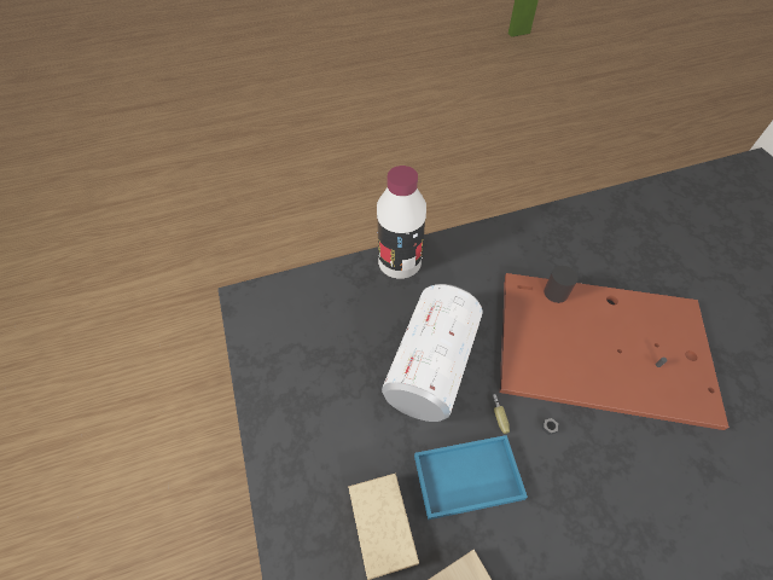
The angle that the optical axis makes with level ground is 55 degrees.
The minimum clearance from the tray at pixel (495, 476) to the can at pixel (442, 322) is 0.023 m.
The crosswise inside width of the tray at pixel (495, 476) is 0.049 m.
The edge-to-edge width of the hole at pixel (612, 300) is 0.013 m.
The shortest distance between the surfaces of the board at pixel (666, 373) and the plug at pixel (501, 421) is 0.007 m.
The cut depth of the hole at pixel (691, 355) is 0.004 m.
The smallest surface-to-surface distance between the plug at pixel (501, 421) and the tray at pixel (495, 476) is 0.004 m.
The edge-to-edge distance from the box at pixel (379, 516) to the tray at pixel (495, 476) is 0.018 m.
